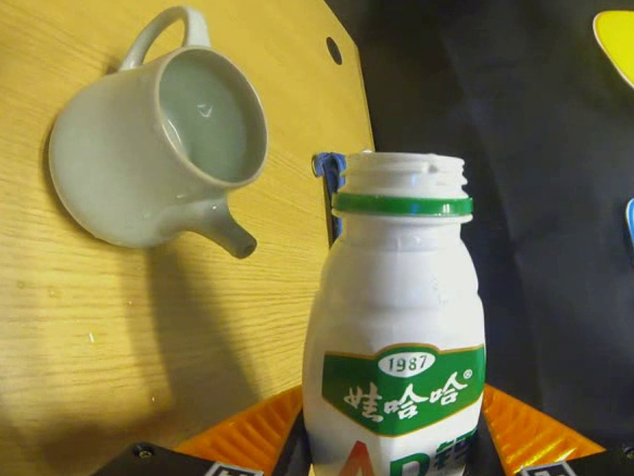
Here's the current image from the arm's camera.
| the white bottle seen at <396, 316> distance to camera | 0.075 metres |
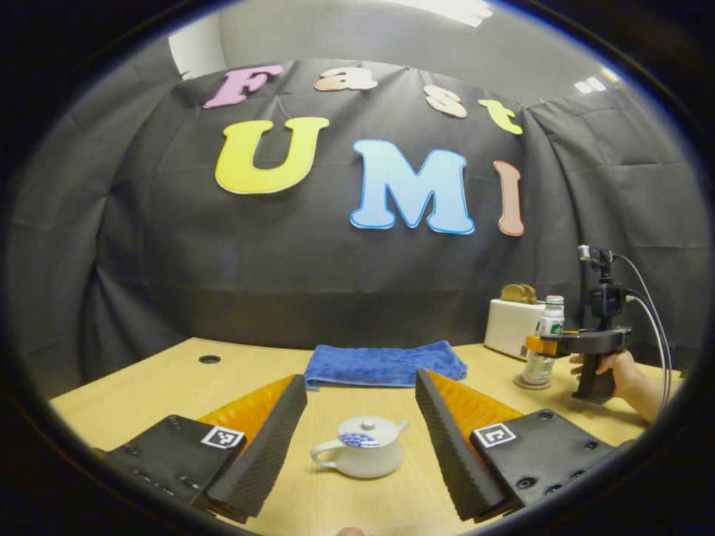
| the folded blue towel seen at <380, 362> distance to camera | 0.487 metres |
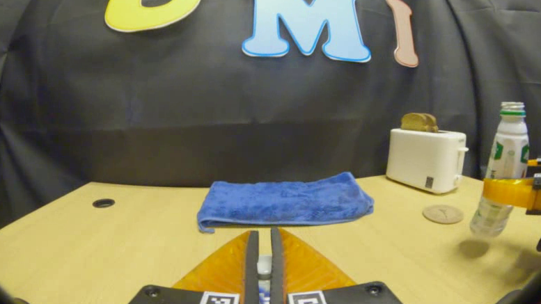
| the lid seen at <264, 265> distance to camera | 0.090 metres |
